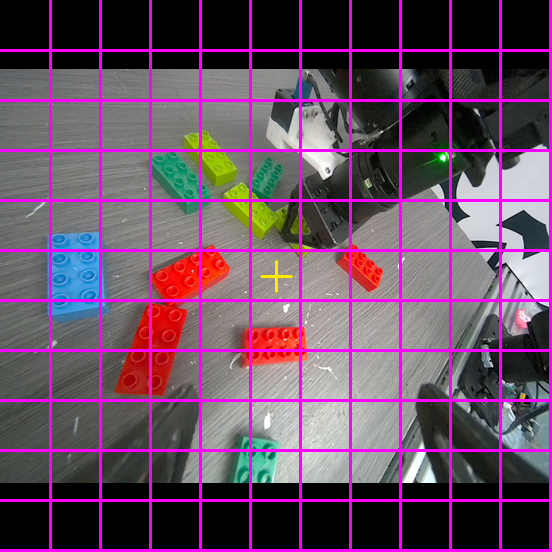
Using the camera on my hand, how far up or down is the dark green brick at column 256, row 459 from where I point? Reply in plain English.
Seen from the wrist camera, the dark green brick at column 256, row 459 sits off the gripper axis vertically, at 4.7 inches down.

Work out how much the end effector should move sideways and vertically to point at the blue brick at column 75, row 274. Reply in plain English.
To point right at the blue brick at column 75, row 274, I need to shift 6.9 inches left and 0.1 inches up.

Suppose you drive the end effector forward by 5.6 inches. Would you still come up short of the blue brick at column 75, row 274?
no

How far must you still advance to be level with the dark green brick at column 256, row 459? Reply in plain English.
The approach depth from the fingertips to the dark green brick at column 256, row 459 is about 1.4 inches.

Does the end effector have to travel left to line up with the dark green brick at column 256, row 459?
yes

